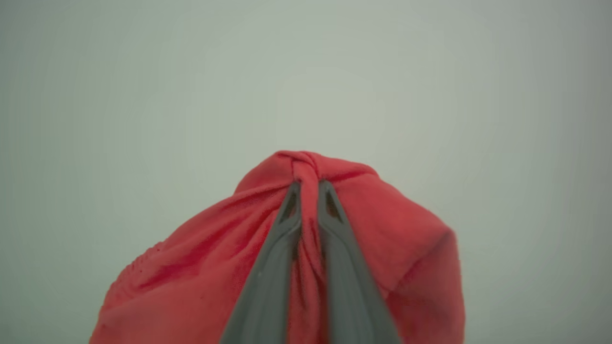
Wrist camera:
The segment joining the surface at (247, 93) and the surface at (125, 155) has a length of 28.6 cm.
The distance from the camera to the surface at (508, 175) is 42.6 cm.
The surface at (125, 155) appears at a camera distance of 46.2 cm.
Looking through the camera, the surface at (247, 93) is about 43.7 cm away.
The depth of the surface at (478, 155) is 42.4 cm.
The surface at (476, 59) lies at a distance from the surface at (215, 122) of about 50.3 cm.
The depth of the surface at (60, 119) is 45.6 cm.
